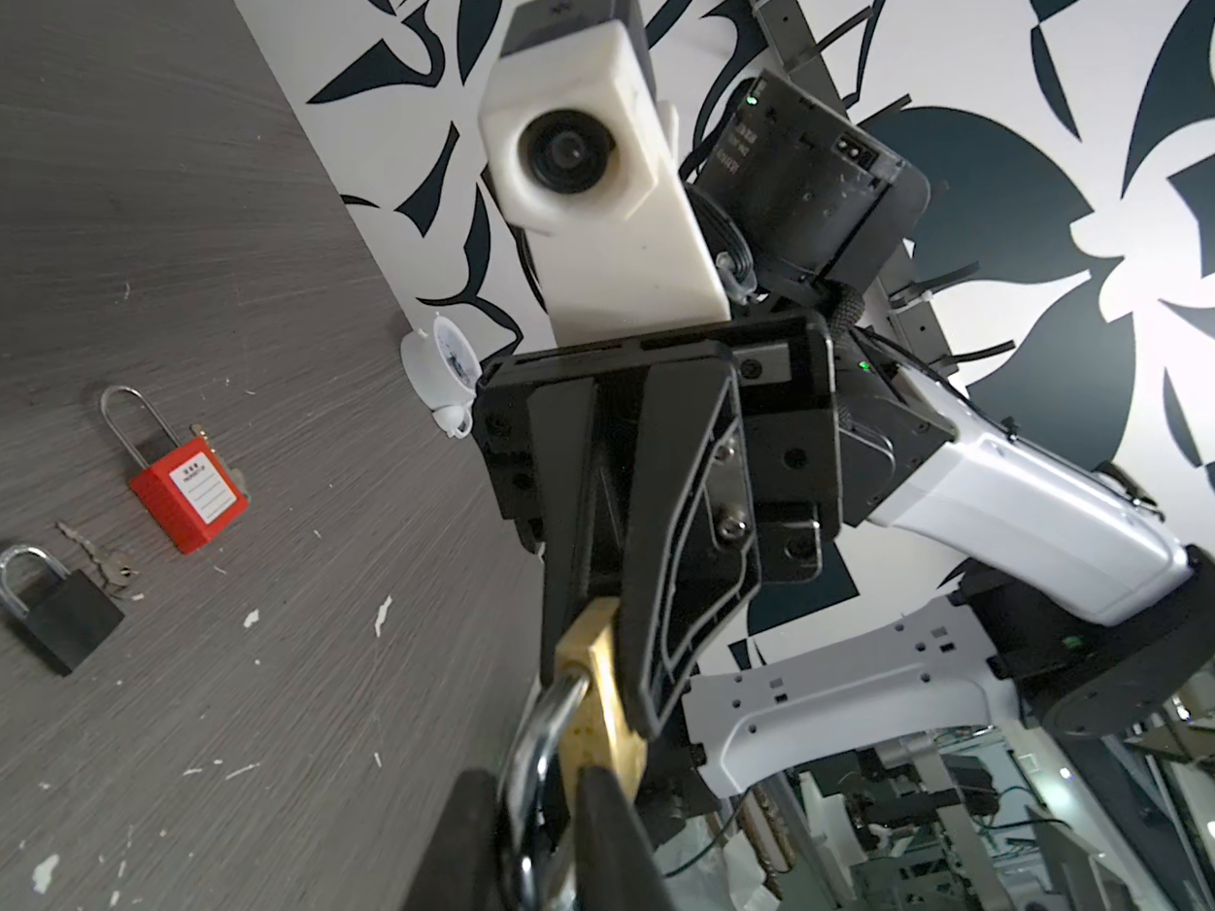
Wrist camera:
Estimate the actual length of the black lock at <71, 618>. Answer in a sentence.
Based on the photo, the length of the black lock at <71, 618> is estimated at 0.053 meters.
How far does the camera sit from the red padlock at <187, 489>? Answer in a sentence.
The camera depth at the red padlock at <187, 489> is 0.333 meters.
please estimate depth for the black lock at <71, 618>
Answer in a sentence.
In this image, the depth of the black lock at <71, 618> is roughly 0.265 meters.
